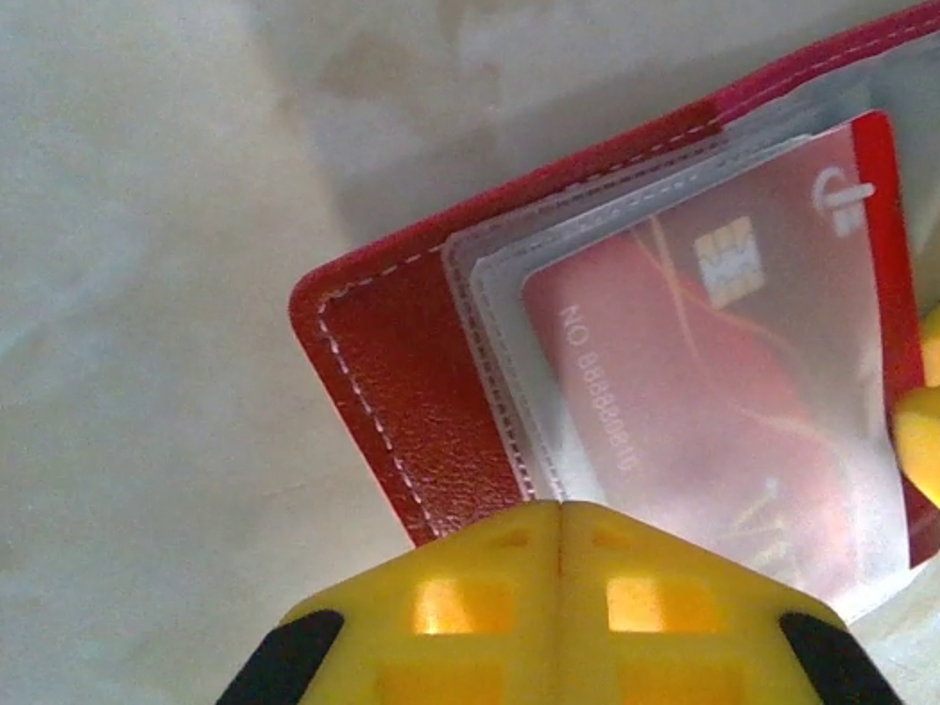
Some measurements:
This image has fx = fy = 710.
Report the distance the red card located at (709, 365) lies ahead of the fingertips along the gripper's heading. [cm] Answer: 1.7 cm
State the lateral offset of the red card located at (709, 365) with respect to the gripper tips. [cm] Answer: 2.2 cm right
